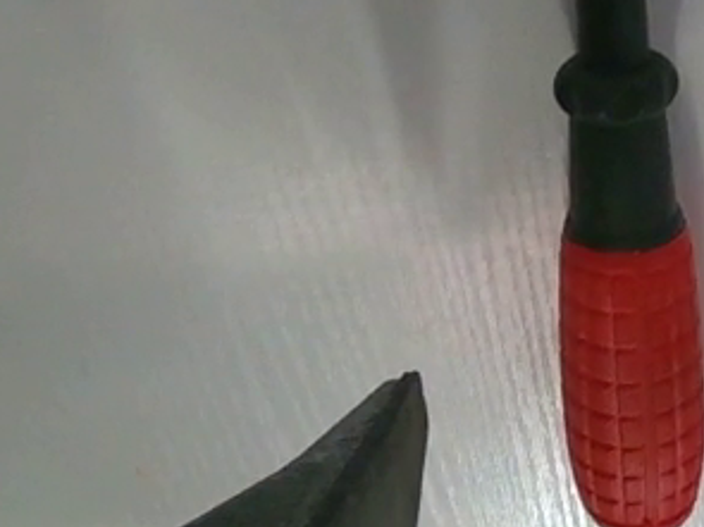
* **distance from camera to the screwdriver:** 14.9 cm
